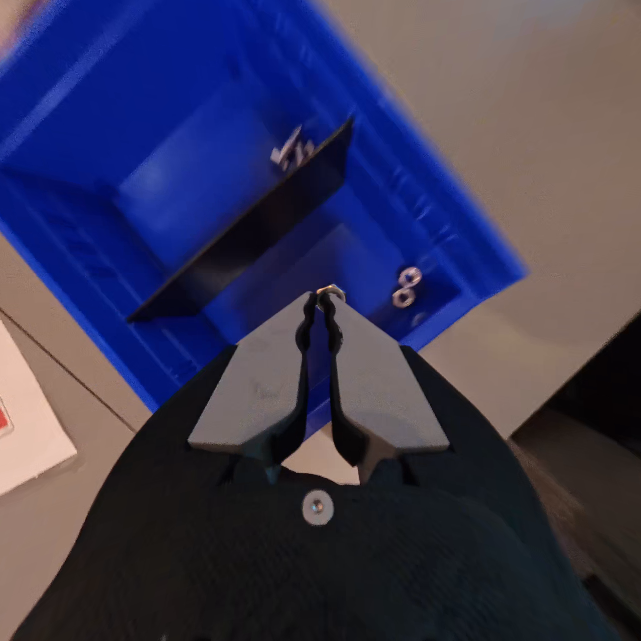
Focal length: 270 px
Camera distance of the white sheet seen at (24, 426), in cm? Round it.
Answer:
28 cm.
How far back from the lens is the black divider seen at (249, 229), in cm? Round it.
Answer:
19 cm.
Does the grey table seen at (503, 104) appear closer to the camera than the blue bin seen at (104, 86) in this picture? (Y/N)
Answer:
N.
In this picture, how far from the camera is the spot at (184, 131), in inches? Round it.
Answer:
10 in.
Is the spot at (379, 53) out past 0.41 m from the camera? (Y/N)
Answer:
N.
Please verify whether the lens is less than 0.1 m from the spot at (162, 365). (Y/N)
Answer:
N.
